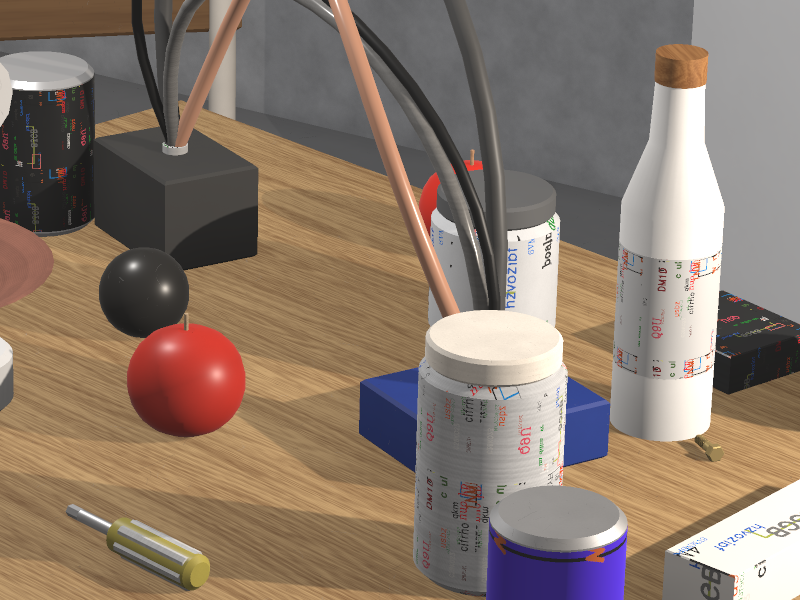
[INFO] camera-to-screwdriver at x=149, y=549 distance (m): 1.8
[INFO] camera-to-can at x=48, y=143 distance (m): 2.2
[INFO] the bottle at x=669, y=264 depth value (m): 1.9
[INFO] the spot at x=170, y=369 depth (from camera) (m): 1.9
